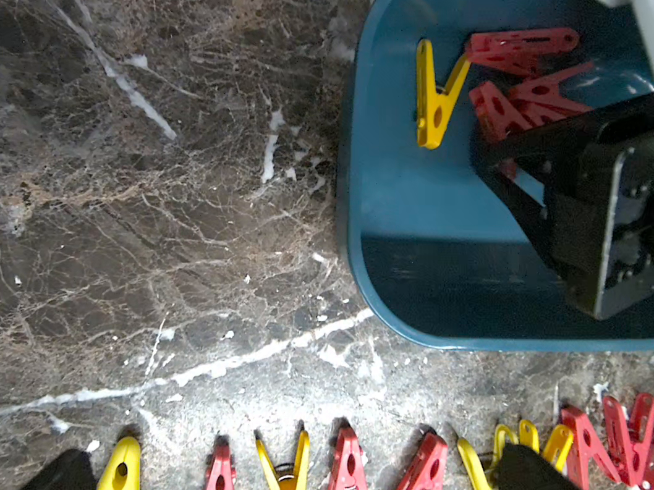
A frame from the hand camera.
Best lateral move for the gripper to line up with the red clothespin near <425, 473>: right.
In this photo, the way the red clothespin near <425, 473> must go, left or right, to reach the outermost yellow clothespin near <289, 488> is left.
